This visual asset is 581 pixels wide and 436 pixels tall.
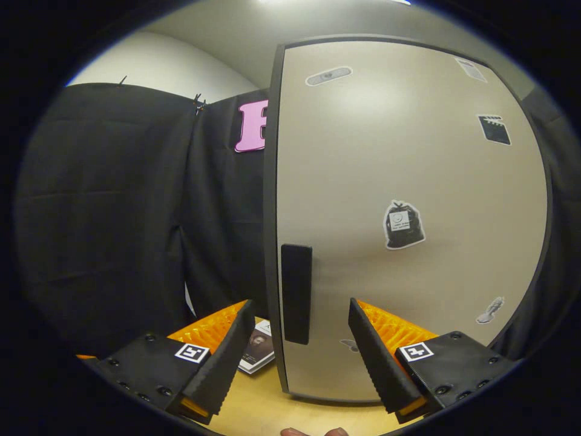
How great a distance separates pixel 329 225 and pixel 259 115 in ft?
3.19

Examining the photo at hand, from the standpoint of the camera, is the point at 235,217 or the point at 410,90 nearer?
the point at 410,90

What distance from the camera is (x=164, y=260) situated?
909 millimetres

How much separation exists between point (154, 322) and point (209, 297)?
0.54m

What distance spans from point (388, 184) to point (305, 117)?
0.442ft

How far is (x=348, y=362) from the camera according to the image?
8.27 inches

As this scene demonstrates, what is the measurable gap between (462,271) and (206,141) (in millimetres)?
1137

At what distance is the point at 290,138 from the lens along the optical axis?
0.22m

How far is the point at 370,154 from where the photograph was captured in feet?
0.60

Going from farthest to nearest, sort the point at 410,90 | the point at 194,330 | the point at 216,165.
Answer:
1. the point at 216,165
2. the point at 410,90
3. the point at 194,330

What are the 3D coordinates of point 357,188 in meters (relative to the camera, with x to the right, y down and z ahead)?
(0.070, -0.035, 0.192)

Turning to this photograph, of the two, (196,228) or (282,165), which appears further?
(196,228)

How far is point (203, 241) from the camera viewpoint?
915mm

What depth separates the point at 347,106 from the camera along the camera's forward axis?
18.6 centimetres

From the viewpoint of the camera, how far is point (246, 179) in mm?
898

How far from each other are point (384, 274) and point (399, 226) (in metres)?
0.06

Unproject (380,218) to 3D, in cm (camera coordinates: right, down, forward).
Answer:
(9.2, 0.1, 18.5)

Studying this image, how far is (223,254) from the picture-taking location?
916 mm

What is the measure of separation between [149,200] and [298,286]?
3.651 ft

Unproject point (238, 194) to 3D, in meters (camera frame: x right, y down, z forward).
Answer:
(-0.248, -0.127, 0.900)

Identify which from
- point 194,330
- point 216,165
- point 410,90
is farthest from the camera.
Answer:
point 216,165

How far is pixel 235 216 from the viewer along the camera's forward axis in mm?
904

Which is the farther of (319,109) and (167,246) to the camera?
(167,246)
